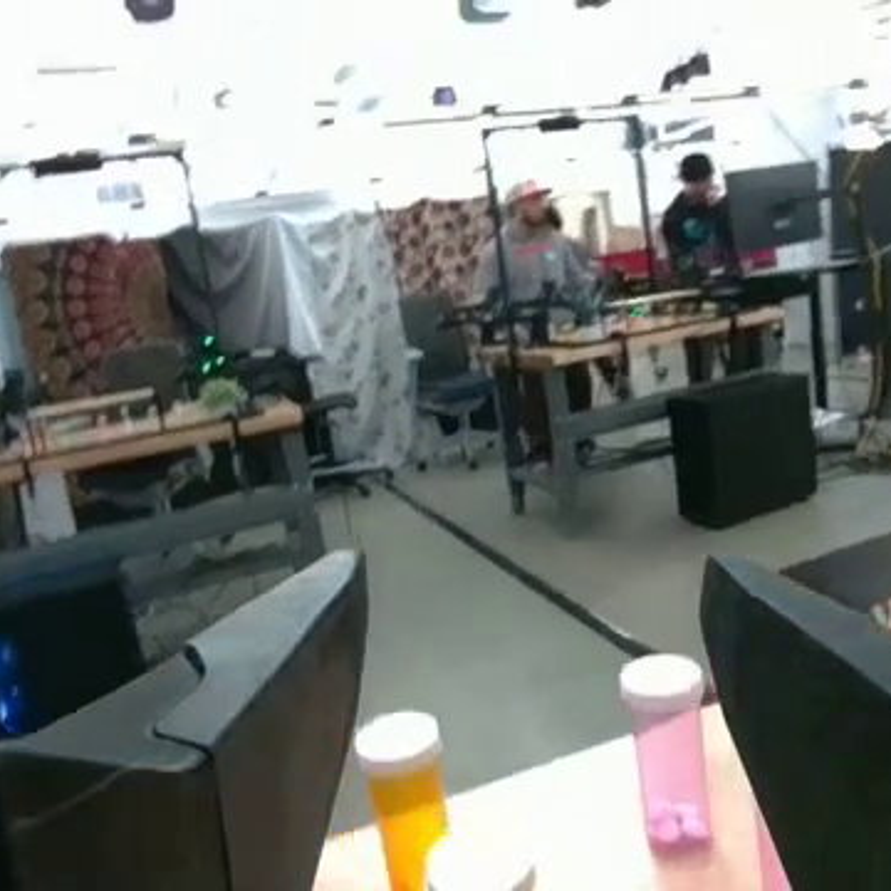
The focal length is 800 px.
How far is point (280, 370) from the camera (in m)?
2.965
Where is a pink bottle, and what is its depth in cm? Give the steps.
Location: (662, 679)
Edge pixels: (637, 757), (703, 748)
Size in the image = √((703 − 637)² + (757 − 748)²) = 67 px
Physical size ≈ 2.1 cm
Distance from the camera = focal length × physical size ÷ size in the image = 800 × 2.1 ÷ 67 = 25.1 cm
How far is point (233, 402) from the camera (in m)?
2.761
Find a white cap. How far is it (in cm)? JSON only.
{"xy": [392, 743], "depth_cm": 24.7}
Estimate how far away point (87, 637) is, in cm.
225.8
